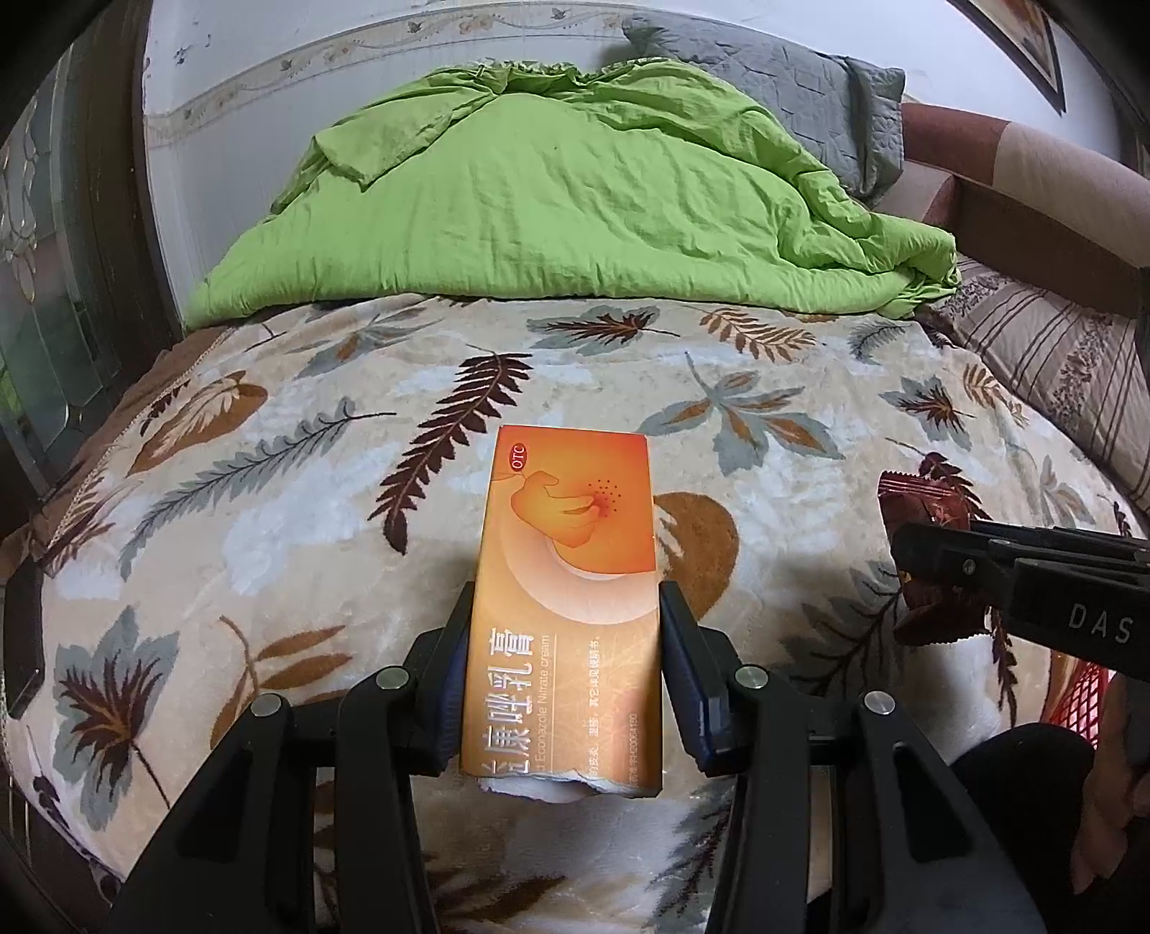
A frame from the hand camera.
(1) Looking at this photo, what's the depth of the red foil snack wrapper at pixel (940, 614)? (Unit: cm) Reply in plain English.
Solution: The distance from the camera to the red foil snack wrapper at pixel (940, 614) is 11.4 centimeters.
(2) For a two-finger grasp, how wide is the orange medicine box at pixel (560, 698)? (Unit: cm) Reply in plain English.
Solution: Measured across, the orange medicine box at pixel (560, 698) comes to 4.4 centimeters.
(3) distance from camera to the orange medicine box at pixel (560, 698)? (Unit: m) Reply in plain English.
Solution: The distance between the lens and the orange medicine box at pixel (560, 698) is 0.088 meters.
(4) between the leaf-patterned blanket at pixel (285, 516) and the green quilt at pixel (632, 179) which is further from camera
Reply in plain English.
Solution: Given the leaf-patterned blanket at pixel (285, 516) and the green quilt at pixel (632, 179), the farther one from the lens is the green quilt.
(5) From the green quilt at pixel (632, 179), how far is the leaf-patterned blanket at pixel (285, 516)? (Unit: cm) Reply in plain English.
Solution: In the real scene, the green quilt at pixel (632, 179) and the leaf-patterned blanket at pixel (285, 516) are separated by 61.4 centimeters, point to point.
